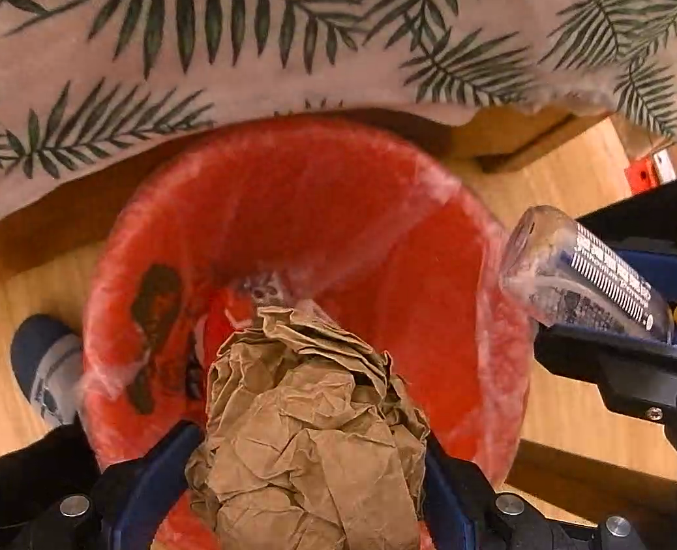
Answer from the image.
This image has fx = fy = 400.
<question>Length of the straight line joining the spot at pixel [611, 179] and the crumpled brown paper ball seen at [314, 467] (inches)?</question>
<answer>39.3 in</answer>
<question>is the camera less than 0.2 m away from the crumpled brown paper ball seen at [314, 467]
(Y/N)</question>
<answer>Y</answer>
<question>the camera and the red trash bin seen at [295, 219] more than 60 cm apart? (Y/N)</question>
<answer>N</answer>
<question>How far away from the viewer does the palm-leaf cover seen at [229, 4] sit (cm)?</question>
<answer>12.7 cm</answer>
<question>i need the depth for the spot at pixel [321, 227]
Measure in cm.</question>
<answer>35.1 cm</answer>
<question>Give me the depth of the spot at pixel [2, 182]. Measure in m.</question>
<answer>0.146 m</answer>
